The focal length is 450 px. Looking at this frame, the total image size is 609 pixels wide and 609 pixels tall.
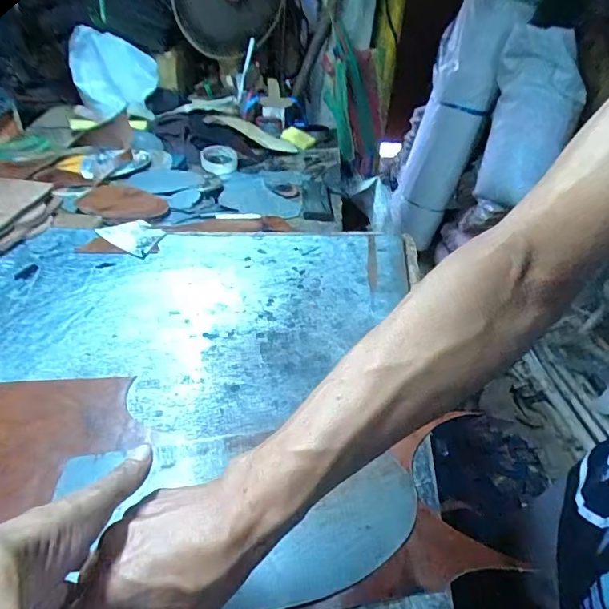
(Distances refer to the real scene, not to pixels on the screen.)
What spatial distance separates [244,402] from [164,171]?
0.67m

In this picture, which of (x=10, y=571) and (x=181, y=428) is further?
(x=181, y=428)

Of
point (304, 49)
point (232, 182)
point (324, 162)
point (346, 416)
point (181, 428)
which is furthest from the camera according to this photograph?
point (304, 49)

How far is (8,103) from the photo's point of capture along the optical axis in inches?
43.93

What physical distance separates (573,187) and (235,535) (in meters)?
0.27

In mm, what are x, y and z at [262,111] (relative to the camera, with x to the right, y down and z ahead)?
(-122, -560, 1303)

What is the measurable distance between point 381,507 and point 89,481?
0.25m

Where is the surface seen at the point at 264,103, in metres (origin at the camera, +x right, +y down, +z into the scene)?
(-0.112, -0.565, 1.263)

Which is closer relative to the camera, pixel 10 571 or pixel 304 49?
pixel 10 571

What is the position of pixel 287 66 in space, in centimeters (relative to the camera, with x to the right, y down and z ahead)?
(-7.2, -99.5, 187.3)

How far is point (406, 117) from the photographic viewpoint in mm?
2554

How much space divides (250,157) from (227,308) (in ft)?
2.13

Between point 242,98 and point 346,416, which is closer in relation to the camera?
point 346,416

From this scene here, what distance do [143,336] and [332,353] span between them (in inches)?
8.98

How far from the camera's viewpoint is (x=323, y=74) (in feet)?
4.49

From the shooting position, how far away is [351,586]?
326mm

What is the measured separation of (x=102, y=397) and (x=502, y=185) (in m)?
1.92

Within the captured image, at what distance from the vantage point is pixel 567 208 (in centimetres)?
24.8

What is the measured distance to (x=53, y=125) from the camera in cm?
119.6

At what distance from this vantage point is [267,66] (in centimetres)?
177.3

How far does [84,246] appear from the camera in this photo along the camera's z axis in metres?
0.72

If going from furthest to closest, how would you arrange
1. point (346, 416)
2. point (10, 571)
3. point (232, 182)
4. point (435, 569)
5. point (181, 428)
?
point (232, 182) → point (181, 428) → point (435, 569) → point (346, 416) → point (10, 571)

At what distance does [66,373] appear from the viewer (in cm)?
49.3
